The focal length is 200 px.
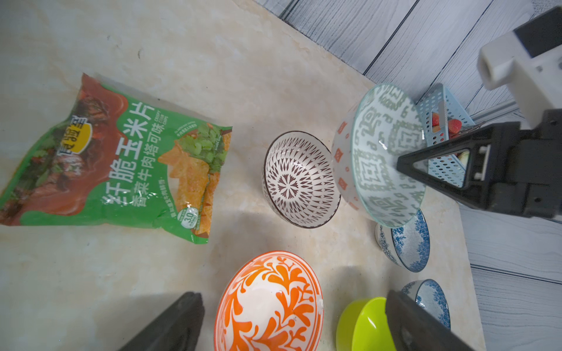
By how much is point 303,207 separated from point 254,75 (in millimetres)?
203

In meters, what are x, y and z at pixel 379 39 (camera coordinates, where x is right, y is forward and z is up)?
(0.199, 0.421, 0.290)

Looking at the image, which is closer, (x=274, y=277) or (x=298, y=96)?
(x=274, y=277)

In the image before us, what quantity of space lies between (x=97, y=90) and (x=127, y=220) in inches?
4.28

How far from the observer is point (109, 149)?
160mm

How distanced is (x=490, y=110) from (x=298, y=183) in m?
0.715

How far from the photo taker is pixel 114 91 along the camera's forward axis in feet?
0.573

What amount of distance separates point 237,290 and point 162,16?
1.042 ft

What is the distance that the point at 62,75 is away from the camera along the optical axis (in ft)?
0.596

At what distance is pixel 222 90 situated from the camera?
10.44 inches

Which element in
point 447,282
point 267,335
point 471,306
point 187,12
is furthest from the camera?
point 471,306

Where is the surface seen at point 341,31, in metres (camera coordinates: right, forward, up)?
(0.113, 0.403, 0.292)

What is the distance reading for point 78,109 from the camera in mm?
159

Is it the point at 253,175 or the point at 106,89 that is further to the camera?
the point at 253,175

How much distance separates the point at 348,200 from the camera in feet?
0.613

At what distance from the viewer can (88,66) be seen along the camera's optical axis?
0.634 feet

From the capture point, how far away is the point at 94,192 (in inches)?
5.98

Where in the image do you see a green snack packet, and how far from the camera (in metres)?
(116, 164), 0.160 metres
